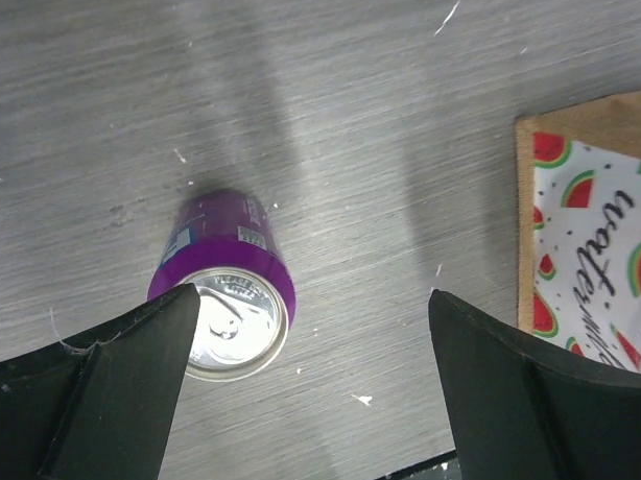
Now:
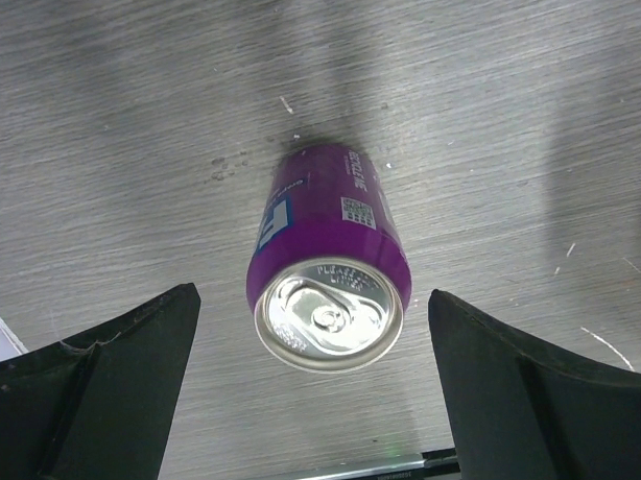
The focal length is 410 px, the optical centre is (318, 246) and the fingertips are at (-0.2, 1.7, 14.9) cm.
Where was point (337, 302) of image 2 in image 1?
[231, 309]
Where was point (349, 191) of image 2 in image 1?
[244, 222]
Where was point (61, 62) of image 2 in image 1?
out of view
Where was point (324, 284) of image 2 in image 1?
[220, 292]
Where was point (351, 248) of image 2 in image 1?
[245, 261]
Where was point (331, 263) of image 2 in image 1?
[227, 274]
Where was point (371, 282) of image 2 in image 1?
[261, 292]
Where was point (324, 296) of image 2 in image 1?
[220, 304]
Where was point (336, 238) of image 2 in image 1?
[232, 252]
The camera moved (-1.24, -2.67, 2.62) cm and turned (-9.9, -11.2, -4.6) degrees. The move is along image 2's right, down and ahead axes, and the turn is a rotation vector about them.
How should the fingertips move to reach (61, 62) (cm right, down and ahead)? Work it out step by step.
Same point in image 1: out of view, so can't triangulate
Estimated depth ≈ 20.7 cm
Right of the camera ≈ -13.2 cm
Down from the camera ≈ -9.5 cm
From the fingertips = (right, down, depth) − fingertips = (-13.2, -9.5, 20.7) − (-0.2, 1.7, 14.9) = (-13.0, -11.2, 5.8) cm
Would the fingertips close on that exact spot? no
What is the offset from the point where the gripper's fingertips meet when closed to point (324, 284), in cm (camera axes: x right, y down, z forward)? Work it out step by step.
Same point in image 1: (220, 292)
Lens distortion: small
With the camera's turn undone = (220, 292) rotated by (9.9, 11.2, 4.6) degrees = (302, 216)
Parallax in y = 216 − 284 = -68 px
Pixels from centre = 216 − 246 = -30 px
Depth = (focal length × move down − pixels from centre × move ahead) / parallax = (410 × (-2.67) − (-30) × 2.62) / (-68) = (-1094.7 − (-78.6)) / (-68) = -1016.1 / (-68) = 14.9 cm
Right of the camera = (x − centre x) × depth / focal length = (324 − 318) × 14.9 / 410 = 0.2 cm
Down from the camera = (y − centre y) × depth / focal length = (284 − 246) × 14.9 / 410 = 1.4 cm
From the fingertips = (right, down, depth) − fingertips = (0.2, 1.4, 14.9) − (-0.2, 1.7, 14.9) = (0.4, -0.3, 0.0) cm
Would the fingertips close on that exact spot? yes
